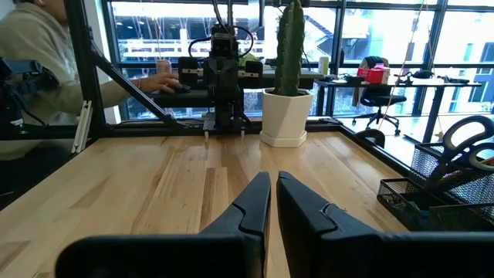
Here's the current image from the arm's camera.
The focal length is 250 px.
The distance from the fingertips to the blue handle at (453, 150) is 35.4 cm.
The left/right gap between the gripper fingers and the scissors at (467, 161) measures 27.6 cm right.
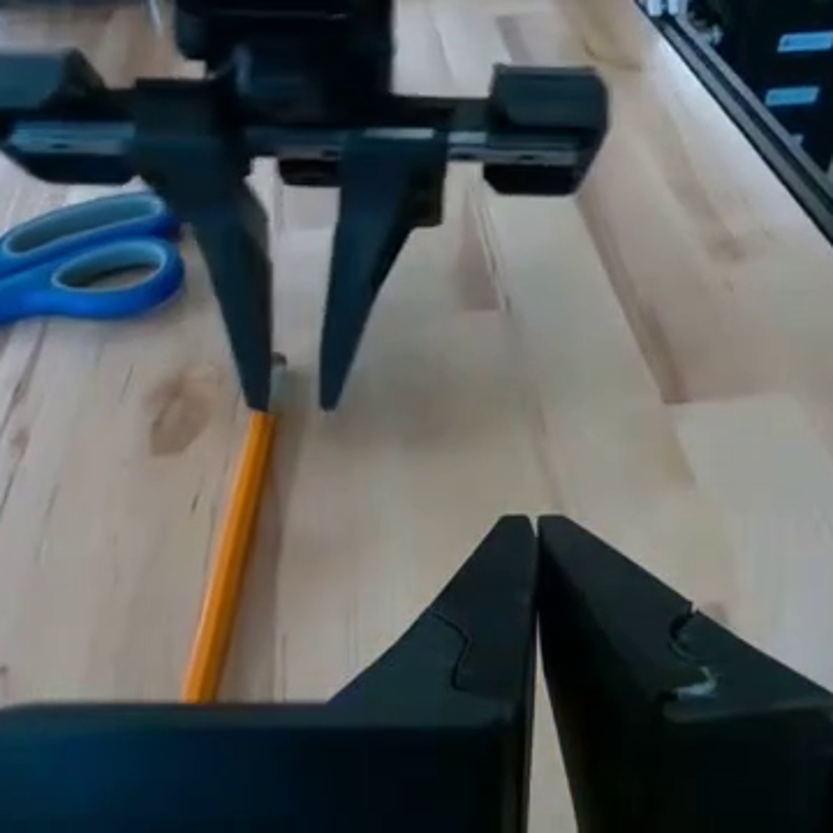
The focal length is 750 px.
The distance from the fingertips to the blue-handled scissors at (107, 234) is 25.5 cm.
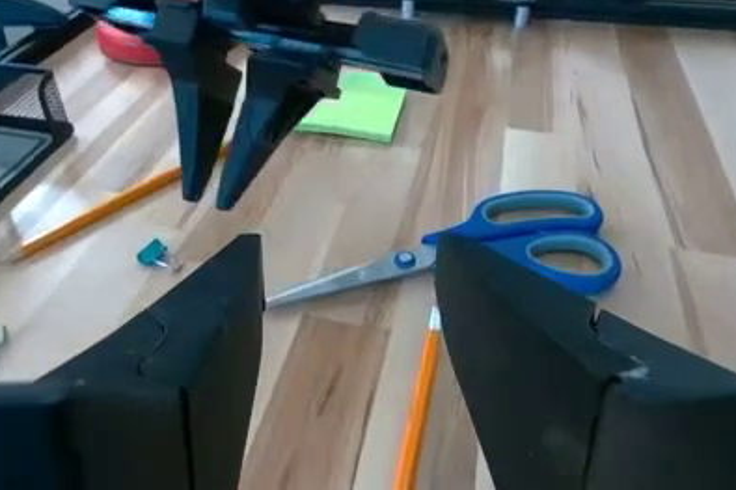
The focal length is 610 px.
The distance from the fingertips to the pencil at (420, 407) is 16.9 cm.
